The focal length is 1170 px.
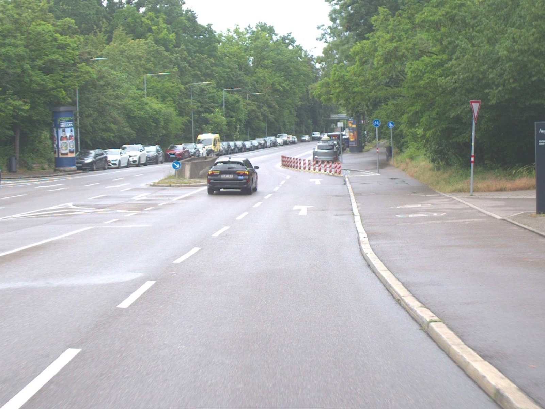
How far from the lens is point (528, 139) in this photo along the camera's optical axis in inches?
1820

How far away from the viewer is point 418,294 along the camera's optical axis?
557 inches

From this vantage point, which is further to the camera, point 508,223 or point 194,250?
point 508,223

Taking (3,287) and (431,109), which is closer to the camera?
(3,287)

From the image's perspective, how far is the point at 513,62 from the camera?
4270 centimetres

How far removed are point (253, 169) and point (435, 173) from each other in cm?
1168

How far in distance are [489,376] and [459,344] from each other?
157cm

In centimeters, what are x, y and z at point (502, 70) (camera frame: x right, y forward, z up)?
(828, 4213, 480)

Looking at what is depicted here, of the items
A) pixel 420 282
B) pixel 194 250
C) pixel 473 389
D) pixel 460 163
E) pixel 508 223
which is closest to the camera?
pixel 473 389

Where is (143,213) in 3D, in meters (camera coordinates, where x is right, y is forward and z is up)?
(-3.64, 32.93, -0.26)

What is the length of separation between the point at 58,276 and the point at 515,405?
33.0ft

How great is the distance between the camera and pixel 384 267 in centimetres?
1813

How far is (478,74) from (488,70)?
386 millimetres

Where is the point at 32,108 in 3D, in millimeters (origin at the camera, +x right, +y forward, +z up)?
(-15327, 74316, 6107)

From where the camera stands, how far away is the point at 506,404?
309 inches

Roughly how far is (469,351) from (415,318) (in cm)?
285

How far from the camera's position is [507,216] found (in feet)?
91.6

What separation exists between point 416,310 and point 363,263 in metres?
6.05

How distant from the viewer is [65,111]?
74.7 m

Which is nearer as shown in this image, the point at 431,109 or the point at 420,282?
the point at 420,282

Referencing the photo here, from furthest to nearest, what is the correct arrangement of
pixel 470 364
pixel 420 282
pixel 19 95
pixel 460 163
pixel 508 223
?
pixel 19 95 → pixel 460 163 → pixel 508 223 → pixel 420 282 → pixel 470 364

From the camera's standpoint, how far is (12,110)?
71.6 m

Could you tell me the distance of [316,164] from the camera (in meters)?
71.0
